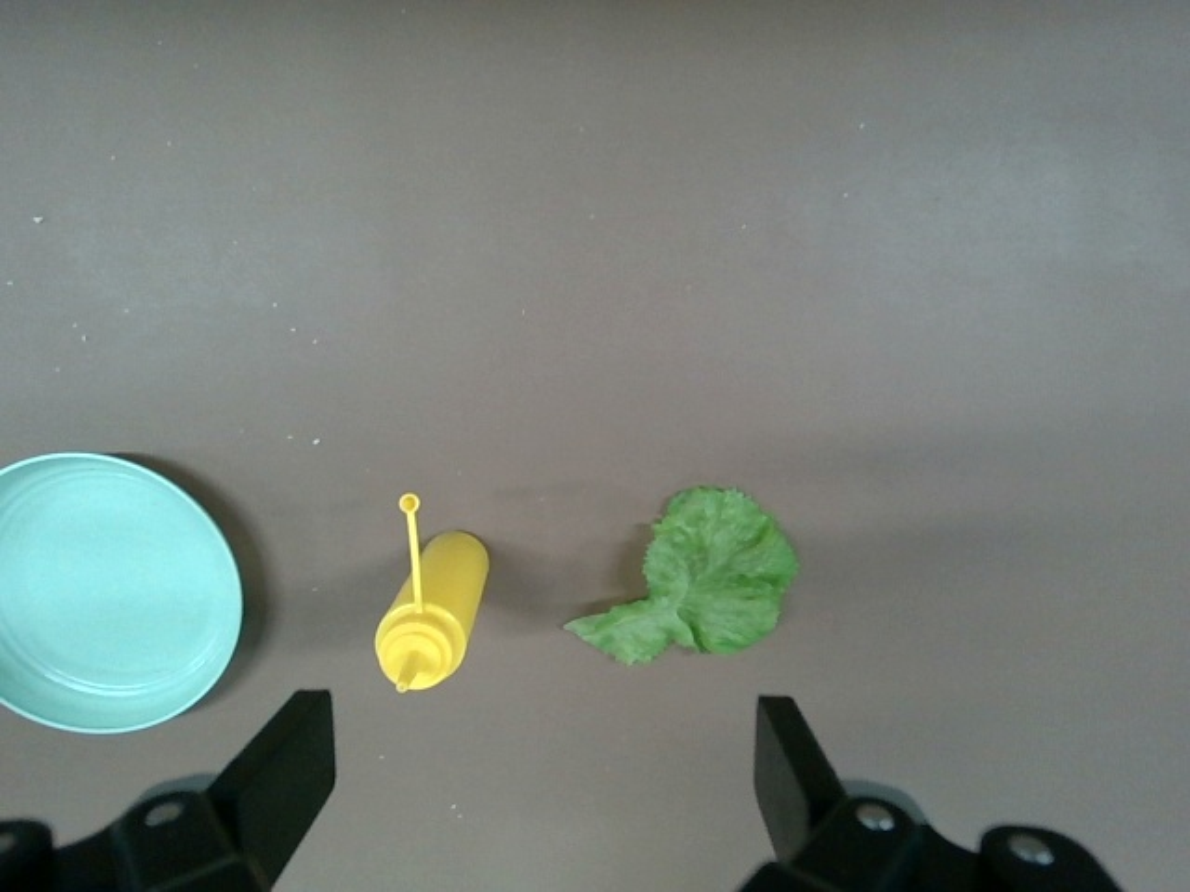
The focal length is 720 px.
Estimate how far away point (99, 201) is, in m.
0.465
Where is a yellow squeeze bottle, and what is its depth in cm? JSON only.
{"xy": [432, 610], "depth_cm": 38.0}
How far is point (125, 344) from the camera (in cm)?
48.0
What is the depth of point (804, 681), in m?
0.546
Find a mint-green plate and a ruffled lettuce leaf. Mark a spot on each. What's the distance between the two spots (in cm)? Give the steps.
Mint-green plate: at (103, 591), depth ≈ 50.1 cm
Ruffled lettuce leaf: at (707, 582), depth ≈ 51.6 cm
Offset across the image ≈ 42.6 cm
Depth offset = 51.6 − 50.1 = 1.5 cm
Total distance = √(offset across the image² + depth offset²) = √(42.6² + 1.5²) = 42.6 cm
